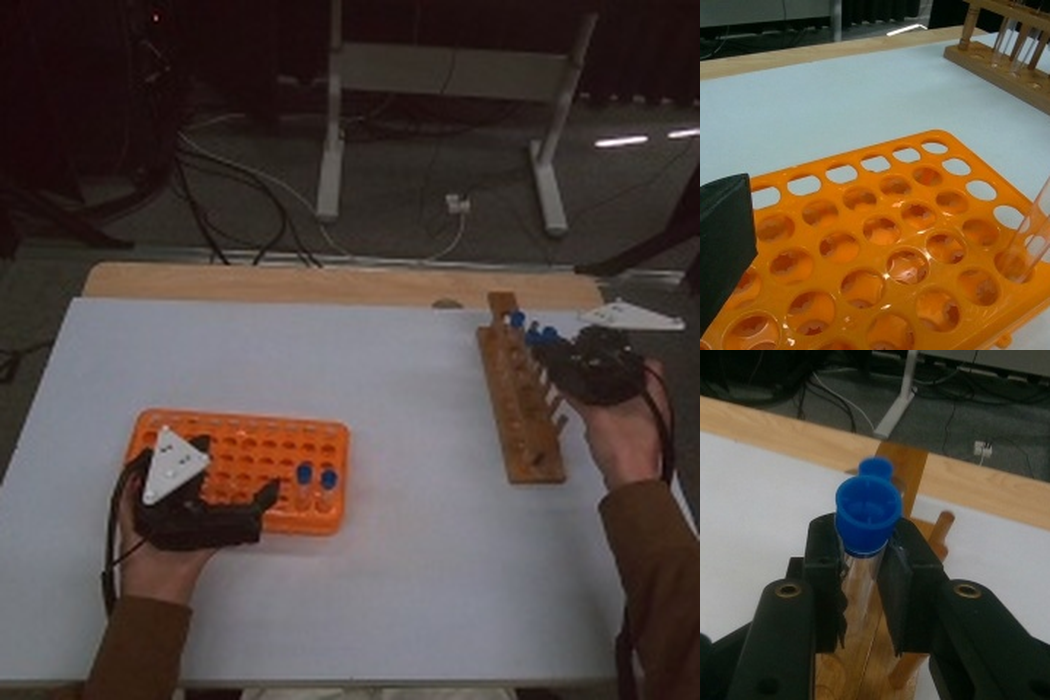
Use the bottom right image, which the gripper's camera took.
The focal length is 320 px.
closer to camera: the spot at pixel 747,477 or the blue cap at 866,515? The blue cap at 866,515, I think.
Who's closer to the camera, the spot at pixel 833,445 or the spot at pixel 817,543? Looks like the spot at pixel 817,543.
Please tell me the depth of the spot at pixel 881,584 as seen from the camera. That's 9.5 cm.
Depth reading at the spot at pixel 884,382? The camera is 180.4 cm from the spot at pixel 884,382.
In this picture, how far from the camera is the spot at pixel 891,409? 157.2 cm.
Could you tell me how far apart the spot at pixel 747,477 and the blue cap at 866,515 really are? ~27.1 cm
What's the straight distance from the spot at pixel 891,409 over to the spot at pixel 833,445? It's about 126.9 cm.
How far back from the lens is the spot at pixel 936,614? Roughly 7.7 cm.
